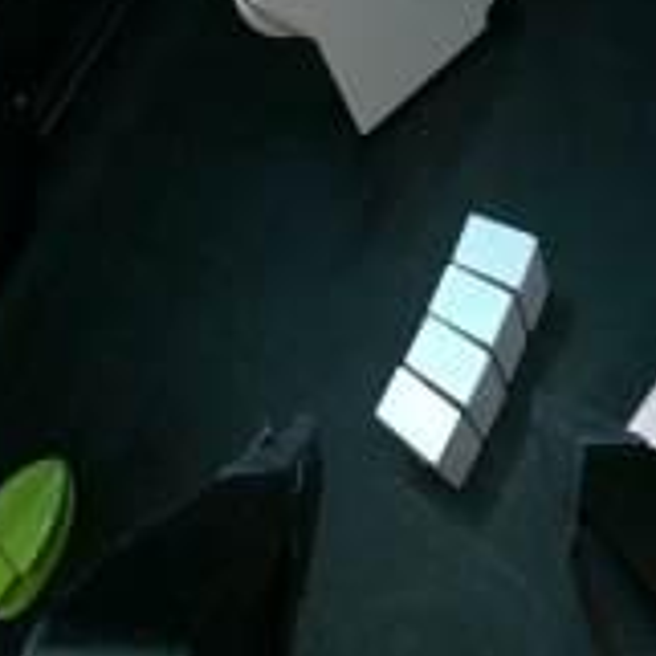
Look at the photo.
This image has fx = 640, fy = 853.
What distance separates the white blocks @ column 466, row 352 from the camera?
A: 10 inches B: 16 inches
A
How far into the scene is pixel column 360, row 503, counting from the camera?
A: 7 inches B: 5 inches C: 12 inches
C
Of pixel column 193, row 136 and pixel column 42, row 535, which is a longer way from the camera?
A: pixel column 193, row 136 B: pixel column 42, row 535
A
